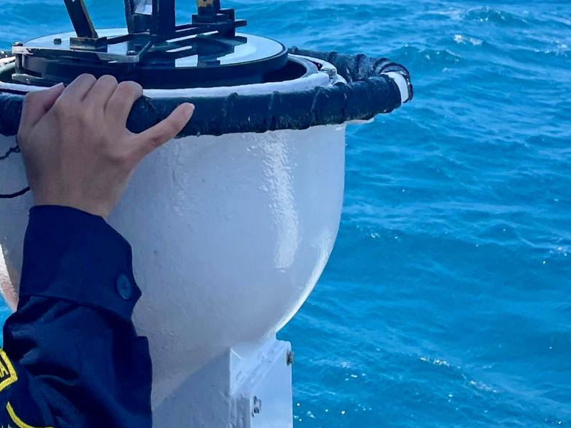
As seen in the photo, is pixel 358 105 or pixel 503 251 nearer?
pixel 358 105

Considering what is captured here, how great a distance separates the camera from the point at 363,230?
776 centimetres

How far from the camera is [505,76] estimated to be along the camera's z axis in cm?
1056

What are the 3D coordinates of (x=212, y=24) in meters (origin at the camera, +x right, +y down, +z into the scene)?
(-0.08, -0.21, 1.43)

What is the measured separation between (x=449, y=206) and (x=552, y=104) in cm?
214

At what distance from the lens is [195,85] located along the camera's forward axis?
1249 mm

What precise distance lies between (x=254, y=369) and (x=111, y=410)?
409 mm

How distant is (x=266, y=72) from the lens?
1335 mm

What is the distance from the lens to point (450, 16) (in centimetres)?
1226

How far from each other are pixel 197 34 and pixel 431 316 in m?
5.67

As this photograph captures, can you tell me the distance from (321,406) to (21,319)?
16.9 feet

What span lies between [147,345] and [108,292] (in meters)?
0.09

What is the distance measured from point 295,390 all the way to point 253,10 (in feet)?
18.8

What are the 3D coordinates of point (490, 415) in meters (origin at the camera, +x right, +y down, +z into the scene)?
(0.94, 0.93, 6.03)

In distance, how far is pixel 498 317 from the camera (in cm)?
695

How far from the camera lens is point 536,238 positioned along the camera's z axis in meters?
7.78

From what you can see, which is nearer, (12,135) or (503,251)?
(12,135)

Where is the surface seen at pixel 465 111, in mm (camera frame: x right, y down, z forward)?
(1355, -782, 9840)

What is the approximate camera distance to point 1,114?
3.82 ft

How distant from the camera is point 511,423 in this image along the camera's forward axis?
5953mm
